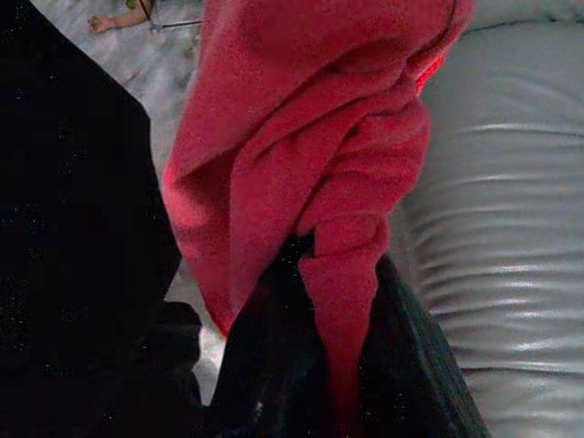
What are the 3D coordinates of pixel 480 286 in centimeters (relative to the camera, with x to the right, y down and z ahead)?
(15.2, 6.0, 29.3)

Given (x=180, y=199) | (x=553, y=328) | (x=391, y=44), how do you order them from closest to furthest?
(x=391, y=44) < (x=180, y=199) < (x=553, y=328)

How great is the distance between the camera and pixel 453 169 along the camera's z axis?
333 mm

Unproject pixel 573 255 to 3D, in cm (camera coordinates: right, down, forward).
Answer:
(22.4, 3.4, 28.9)

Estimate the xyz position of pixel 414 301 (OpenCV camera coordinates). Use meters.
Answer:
(0.021, 0.015, 0.062)

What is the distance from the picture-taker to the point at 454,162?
333 mm

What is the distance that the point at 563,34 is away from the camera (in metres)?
0.353

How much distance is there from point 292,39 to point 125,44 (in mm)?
1075

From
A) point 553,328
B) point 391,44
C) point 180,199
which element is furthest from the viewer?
point 553,328

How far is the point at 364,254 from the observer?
61 millimetres

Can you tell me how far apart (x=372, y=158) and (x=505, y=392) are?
0.278m

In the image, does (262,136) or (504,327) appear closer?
(262,136)

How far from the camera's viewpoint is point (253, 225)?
0.075m

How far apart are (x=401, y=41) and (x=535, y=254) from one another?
0.971 ft

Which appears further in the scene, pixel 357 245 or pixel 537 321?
pixel 537 321

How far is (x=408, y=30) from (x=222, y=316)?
0.315 feet

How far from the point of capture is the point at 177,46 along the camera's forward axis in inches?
37.09

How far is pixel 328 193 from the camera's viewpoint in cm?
6.7

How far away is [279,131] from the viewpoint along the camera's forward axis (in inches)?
2.70

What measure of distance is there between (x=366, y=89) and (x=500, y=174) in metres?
0.301

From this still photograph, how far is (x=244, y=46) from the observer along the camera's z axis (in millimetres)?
64

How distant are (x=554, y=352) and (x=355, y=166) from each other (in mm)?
287
